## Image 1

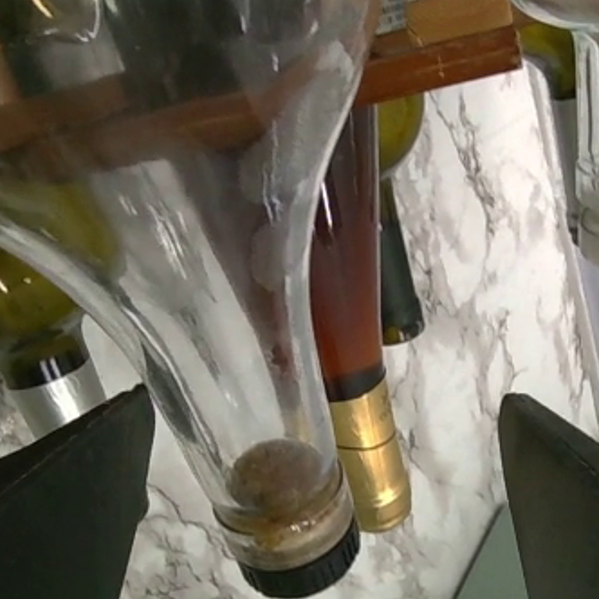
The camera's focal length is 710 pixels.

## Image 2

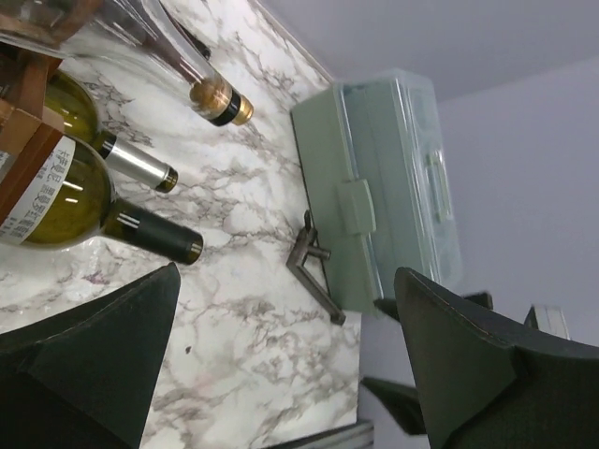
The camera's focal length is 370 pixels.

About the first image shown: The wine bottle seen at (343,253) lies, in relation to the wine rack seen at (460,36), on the left side of it in the image.
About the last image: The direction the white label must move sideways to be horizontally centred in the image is right.
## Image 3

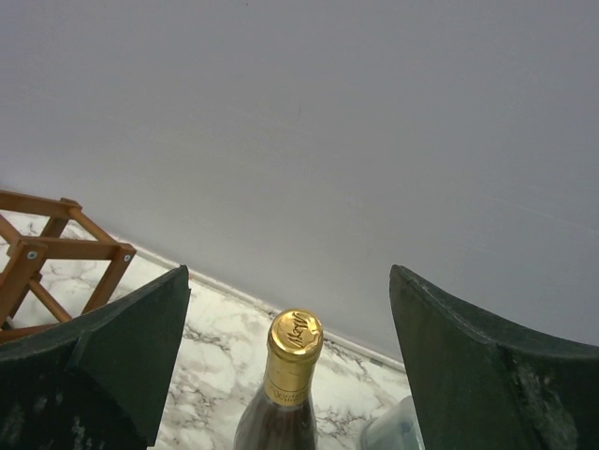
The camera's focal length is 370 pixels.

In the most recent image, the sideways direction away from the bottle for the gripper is right.
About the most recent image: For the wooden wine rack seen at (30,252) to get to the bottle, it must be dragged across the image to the right.
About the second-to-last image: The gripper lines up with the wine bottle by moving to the left.
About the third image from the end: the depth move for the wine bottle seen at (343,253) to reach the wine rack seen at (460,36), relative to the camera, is closer
